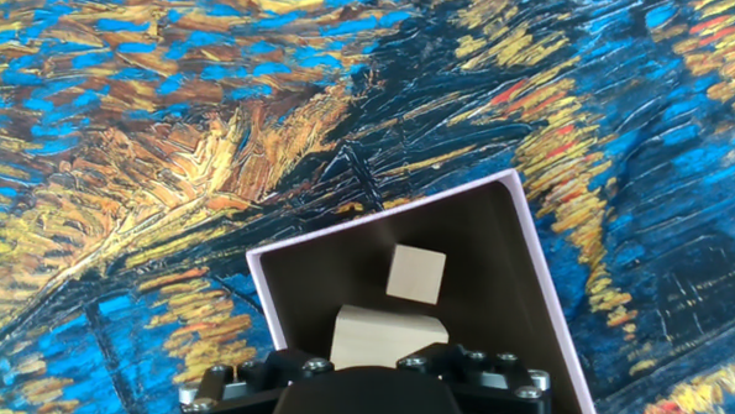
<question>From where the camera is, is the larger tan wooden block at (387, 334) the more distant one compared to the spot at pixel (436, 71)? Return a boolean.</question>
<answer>False</answer>
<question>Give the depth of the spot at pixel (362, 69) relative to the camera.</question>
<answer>36.3 cm.</answer>
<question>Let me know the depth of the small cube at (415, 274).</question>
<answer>32.8 cm.</answer>
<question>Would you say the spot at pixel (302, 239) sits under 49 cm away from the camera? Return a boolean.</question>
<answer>True</answer>
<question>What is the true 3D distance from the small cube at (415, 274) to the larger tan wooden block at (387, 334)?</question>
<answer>4.4 cm.</answer>
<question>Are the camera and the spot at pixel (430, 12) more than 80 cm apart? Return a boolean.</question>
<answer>False</answer>
